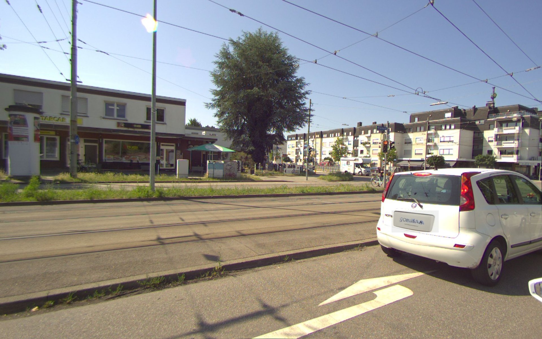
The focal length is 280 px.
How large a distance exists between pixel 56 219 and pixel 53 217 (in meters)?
0.28

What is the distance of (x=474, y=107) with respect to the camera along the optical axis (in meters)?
64.9

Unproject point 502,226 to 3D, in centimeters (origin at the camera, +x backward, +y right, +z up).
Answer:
(-384, 317, -73)

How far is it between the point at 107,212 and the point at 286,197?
21.5 feet

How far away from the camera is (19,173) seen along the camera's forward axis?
1587 centimetres

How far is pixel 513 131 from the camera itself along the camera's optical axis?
58229mm

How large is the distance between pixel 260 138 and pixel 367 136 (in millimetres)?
49934

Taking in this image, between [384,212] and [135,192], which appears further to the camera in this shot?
[135,192]

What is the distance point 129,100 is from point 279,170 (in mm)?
16456

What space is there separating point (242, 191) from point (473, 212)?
9.17 meters

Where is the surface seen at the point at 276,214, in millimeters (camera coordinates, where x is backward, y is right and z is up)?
(-7961, 103, -1185)

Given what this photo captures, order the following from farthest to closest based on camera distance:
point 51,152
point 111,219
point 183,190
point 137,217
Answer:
point 51,152
point 183,190
point 137,217
point 111,219

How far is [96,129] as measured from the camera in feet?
80.5

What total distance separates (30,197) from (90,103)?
18.1 m

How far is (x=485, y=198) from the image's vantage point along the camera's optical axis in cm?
380

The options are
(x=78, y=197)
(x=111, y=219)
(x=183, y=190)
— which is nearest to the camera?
(x=111, y=219)

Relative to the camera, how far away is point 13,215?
6.61 meters

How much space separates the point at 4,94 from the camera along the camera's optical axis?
20507 mm

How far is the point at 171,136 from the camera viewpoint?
28.6 meters

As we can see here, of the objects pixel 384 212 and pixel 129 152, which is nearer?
pixel 384 212

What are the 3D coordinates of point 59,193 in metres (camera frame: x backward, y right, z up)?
(-8.93, -6.86, -0.67)

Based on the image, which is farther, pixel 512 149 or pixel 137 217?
pixel 512 149

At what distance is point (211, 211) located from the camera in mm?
7996
